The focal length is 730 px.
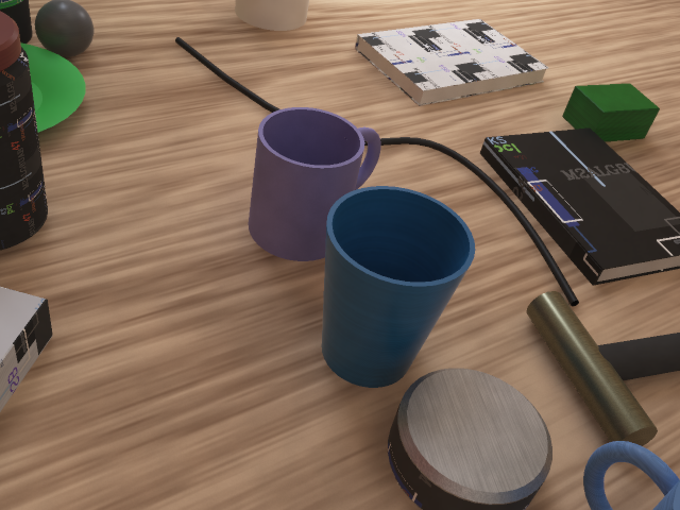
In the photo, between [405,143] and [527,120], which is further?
[527,120]

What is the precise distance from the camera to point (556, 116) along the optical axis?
2.403 ft

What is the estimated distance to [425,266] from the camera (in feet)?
1.444

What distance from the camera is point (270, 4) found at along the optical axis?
75.0 cm

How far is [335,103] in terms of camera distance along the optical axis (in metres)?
0.679

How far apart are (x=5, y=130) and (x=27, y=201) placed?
0.057 metres

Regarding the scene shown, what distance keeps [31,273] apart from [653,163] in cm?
55.8

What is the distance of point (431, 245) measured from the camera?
432mm

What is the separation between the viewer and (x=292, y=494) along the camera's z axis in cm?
38.0

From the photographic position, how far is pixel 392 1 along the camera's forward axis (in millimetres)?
878

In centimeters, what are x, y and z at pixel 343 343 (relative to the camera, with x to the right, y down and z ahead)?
(0.2, 5.1, 41.7)

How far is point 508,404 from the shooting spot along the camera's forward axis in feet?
1.323

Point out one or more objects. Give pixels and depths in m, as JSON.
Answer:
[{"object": "mug", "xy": [305, 188], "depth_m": 0.469}, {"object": "ball", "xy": [64, 28], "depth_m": 0.627}, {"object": "can", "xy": [468, 443], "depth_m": 0.379}]

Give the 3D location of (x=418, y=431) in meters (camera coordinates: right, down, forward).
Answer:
(0.041, 0.092, 0.380)

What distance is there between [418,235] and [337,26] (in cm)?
44.2

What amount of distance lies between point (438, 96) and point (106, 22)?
1.104 feet

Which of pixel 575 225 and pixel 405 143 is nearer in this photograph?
pixel 575 225

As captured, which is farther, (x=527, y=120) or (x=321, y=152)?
(x=527, y=120)
